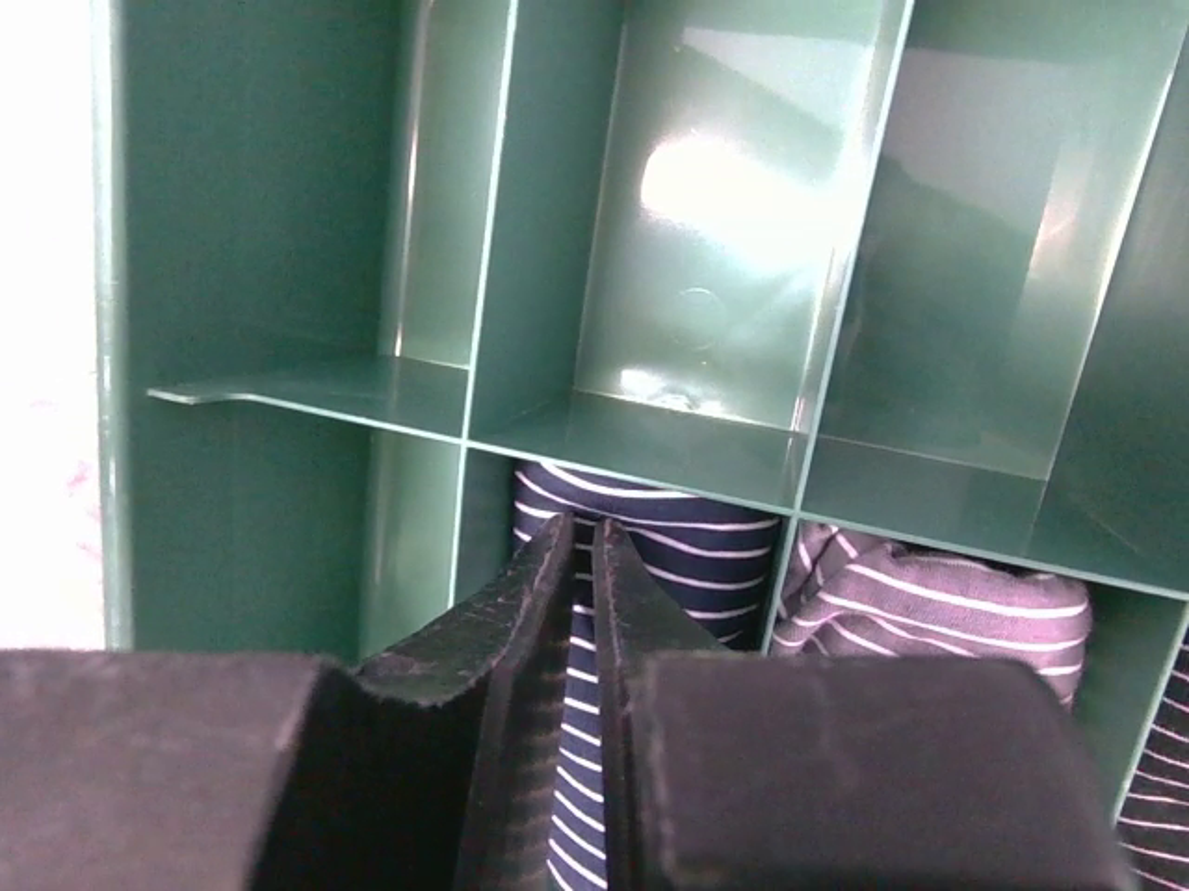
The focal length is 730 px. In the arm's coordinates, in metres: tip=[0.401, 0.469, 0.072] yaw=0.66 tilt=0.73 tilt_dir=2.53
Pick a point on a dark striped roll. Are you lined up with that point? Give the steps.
Dark striped roll: pixel (703, 548)
Spot straight below the gripper: (582, 532)
Offset right in the image ≈ 0.025 m
Offset up in the image ≈ 0.001 m
Image right, in the arm's axes = (cos(yaw), sin(yaw)) = (cos(0.66), sin(0.66)) = (0.790, 0.613)
Image up, in the arm's axes = (-sin(yaw), cos(yaw)) = (-0.613, 0.790)
Move = offset right × image right + offset up × image up = 0.025 × (0.790, 0.613) + 0.001 × (-0.613, 0.790) = (0.019, 0.016) m
Target = tip + move = (0.401, 0.469) + (0.019, 0.016) = (0.420, 0.485) m
Distance to move = √(0.019² + 0.016²) = 0.025 m
Lined up (within 0.02 m)? 0.025 ≥ 0.02, so no
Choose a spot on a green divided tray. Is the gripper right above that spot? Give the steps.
Green divided tray: pixel (381, 218)
Spot straight below the gripper: (582, 532)
Offset right in the image ≈ -0.068 m
Offset up in the image ≈ 0.068 m
Image right, in the arm's axes = (cos(yaw), sin(yaw)) = (cos(0.66), sin(0.66)) = (0.790, 0.613)
Image up, in the arm's axes = (-sin(yaw), cos(yaw)) = (-0.613, 0.790)
Move = offset right × image right + offset up × image up = -0.068 × (0.790, 0.613) + 0.068 × (-0.613, 0.790) = (-0.095, 0.012) m
Target = tip + move = (0.401, 0.469) + (-0.095, 0.012) = (0.306, 0.481) m
Distance to move = √((-0.095)² + 0.012²) = 0.096 m
Lined up (within 0.02 m)? 0.096 ≥ 0.02, so no
